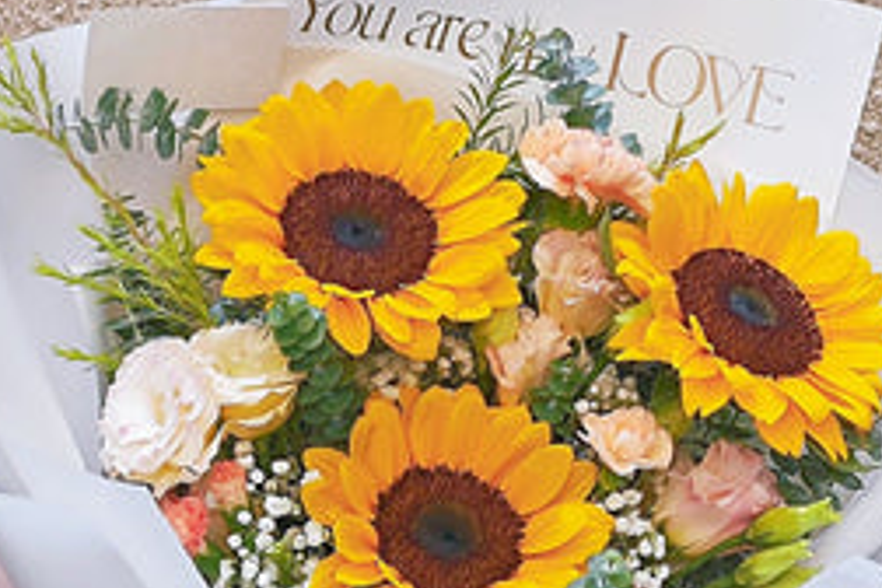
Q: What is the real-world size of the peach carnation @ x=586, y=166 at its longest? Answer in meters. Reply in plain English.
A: Maybe 0.05 m.
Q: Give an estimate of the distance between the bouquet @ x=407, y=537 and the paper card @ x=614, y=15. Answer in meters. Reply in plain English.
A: Around 0.25 m, point to point.
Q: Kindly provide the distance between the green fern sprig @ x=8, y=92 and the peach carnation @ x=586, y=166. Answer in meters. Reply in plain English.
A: Close to 0.22 m.
